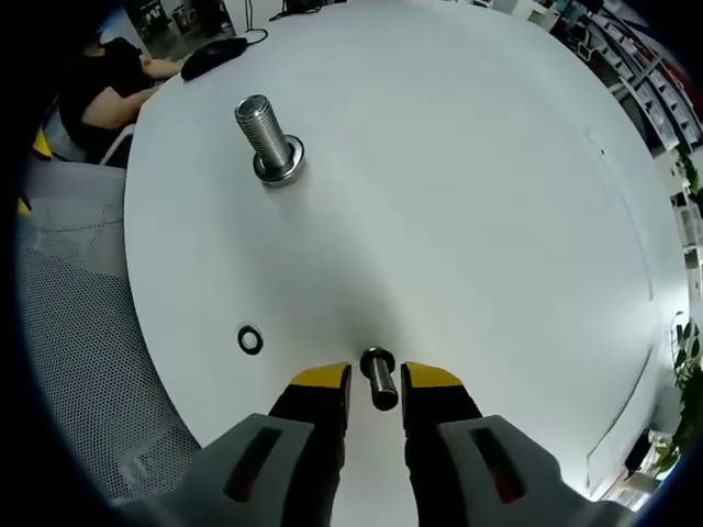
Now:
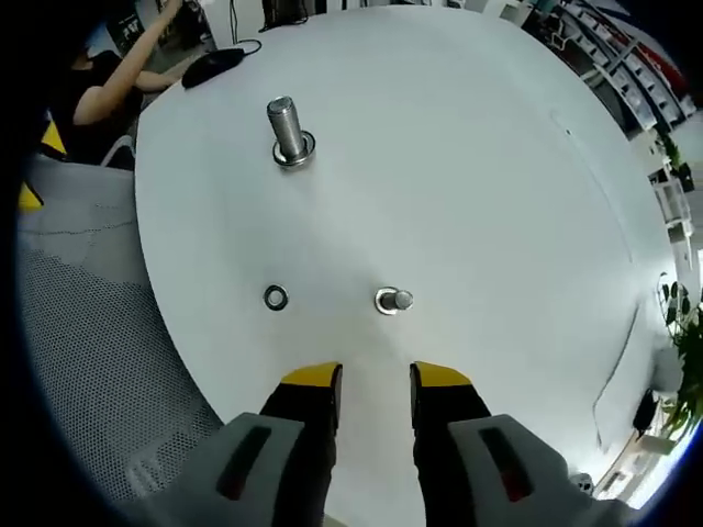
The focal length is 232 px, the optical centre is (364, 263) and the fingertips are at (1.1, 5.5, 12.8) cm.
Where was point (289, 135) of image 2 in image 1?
[268, 143]
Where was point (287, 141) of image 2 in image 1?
[267, 150]
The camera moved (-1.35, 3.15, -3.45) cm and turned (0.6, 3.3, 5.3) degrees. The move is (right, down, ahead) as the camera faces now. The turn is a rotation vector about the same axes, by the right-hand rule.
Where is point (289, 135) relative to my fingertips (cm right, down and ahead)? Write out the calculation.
Same point in image 1: (268, 143)
Lens distortion: too large to triangulate
Depth ≈ 14.4 cm
Right of the camera ≈ -5.5 cm
Down from the camera ≈ -9.3 cm
Offset = (right, down, depth) - fingertips = (-5.5, -9.3, 14.4) - (1.1, 5.5, 12.8) = (-6.6, -14.8, 1.6) cm
Is that point where the fingertips would close? no
